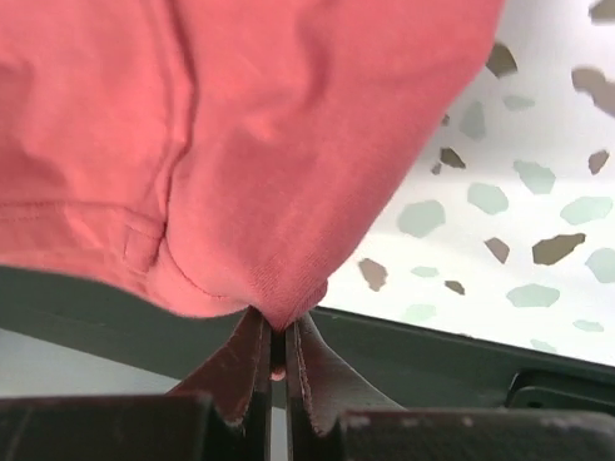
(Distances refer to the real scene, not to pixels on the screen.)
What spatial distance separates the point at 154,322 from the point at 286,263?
0.196 m

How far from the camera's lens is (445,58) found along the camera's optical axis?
0.142 meters

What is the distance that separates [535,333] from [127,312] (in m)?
0.236

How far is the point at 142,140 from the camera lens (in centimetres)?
19.6

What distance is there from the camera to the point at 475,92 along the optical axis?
0.514 feet

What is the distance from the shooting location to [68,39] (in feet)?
0.601

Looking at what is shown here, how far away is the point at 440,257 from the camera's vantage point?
0.675 feet

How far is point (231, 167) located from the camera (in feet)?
0.537

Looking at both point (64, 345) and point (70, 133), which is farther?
point (64, 345)

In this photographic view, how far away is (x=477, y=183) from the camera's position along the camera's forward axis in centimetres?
17.8

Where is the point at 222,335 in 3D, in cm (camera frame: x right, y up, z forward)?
(-5.2, -6.3, 29.3)

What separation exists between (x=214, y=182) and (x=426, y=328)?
5.22 inches

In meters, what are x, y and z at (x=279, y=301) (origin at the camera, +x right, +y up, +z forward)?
(-0.007, -0.019, 0.130)

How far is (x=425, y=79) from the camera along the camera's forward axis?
5.71 inches

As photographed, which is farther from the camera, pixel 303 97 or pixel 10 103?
pixel 10 103

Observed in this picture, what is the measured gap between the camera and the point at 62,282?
0.311m

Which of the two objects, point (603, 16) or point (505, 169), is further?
point (505, 169)

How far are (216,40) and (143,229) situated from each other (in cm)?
8.2

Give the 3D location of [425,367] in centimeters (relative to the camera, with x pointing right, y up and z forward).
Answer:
(6.1, -7.2, 25.7)

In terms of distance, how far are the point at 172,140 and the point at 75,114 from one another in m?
0.045

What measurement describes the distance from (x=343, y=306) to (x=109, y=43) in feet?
0.509

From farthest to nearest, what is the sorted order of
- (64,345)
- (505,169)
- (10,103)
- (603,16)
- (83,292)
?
(64,345) > (83,292) > (10,103) > (505,169) > (603,16)

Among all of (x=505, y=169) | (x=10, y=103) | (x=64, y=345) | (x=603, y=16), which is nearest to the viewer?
(x=603, y=16)
